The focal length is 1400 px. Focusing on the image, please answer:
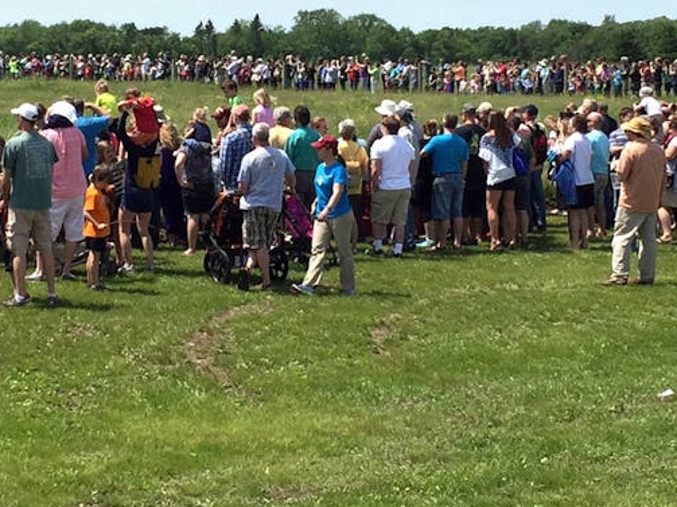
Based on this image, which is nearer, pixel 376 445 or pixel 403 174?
pixel 376 445

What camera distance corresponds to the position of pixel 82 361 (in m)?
12.1

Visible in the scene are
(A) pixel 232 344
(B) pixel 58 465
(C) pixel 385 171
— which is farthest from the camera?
(C) pixel 385 171

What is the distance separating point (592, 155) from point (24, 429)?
37.5ft

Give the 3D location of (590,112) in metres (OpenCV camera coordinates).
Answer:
(3.56, -2.01, 19.99)

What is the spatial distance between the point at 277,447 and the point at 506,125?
32.8 ft

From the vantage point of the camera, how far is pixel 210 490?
904 cm

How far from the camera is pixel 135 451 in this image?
32.1 feet

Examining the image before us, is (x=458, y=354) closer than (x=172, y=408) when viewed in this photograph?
No

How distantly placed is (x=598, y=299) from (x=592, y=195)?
4.30 m

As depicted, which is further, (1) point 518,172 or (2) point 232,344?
(1) point 518,172

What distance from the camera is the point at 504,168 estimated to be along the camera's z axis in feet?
62.6

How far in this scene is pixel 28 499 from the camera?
8645 millimetres

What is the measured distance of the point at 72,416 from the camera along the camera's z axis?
1058 centimetres

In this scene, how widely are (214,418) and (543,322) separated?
4851 mm

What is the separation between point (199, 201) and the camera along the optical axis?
17302 millimetres

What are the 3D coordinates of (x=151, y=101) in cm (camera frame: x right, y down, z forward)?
(-222, -180, 1648)

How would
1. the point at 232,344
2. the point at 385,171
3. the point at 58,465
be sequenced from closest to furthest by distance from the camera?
the point at 58,465 → the point at 232,344 → the point at 385,171

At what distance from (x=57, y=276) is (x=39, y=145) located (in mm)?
2889

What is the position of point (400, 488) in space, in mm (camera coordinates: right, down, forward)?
(395, 1522, 9190)

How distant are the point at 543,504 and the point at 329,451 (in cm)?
176

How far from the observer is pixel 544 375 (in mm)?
12397

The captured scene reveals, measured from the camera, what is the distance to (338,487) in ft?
30.1
